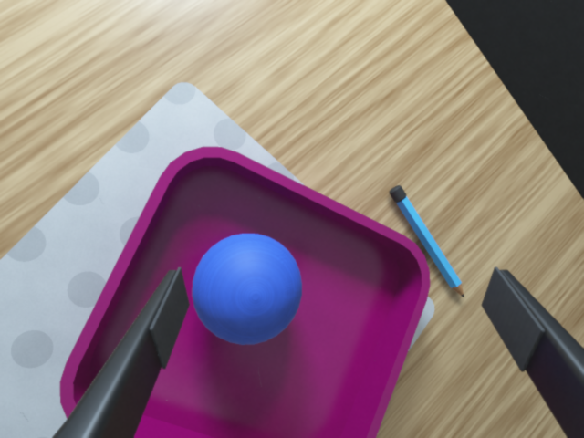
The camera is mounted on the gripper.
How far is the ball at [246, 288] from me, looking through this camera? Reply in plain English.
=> Its depth is about 15.7cm.
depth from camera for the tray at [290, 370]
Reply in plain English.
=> Maybe 21.7cm.
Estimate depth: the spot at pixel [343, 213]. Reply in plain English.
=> Maybe 20.2cm.
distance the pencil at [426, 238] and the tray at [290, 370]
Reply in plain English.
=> Looks like 12.4cm.
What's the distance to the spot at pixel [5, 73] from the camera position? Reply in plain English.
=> Depth: 19.1cm.
